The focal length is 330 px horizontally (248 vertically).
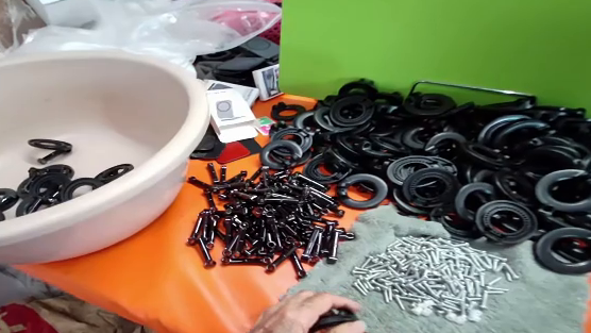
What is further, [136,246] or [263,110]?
[263,110]

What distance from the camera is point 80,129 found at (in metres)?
0.490

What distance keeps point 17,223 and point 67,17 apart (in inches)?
21.66

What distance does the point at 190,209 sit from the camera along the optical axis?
39.1 cm

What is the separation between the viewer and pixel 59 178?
1.319 ft

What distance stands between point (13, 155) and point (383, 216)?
0.515 metres

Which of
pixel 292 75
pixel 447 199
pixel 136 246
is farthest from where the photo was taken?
pixel 292 75

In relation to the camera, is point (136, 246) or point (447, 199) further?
point (447, 199)

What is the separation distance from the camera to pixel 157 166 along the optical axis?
0.263m

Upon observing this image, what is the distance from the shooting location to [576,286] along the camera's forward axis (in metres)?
0.341

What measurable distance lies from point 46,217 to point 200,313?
0.590 feet

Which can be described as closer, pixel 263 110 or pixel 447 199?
pixel 447 199

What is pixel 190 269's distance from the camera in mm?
323

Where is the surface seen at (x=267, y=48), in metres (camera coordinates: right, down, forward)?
(-0.056, -0.268, 0.650)

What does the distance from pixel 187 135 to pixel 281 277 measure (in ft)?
0.683

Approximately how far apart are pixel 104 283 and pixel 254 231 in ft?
0.585

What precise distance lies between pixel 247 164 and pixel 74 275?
0.287m

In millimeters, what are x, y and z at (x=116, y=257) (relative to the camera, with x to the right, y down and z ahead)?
(-199, 130, 325)

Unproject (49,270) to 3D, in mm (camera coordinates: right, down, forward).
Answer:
(-273, 149, 309)

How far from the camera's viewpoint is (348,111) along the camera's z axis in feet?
1.736

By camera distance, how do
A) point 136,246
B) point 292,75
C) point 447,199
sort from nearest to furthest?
point 136,246 < point 447,199 < point 292,75

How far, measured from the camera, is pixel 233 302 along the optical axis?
293 millimetres

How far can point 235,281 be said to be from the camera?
316mm
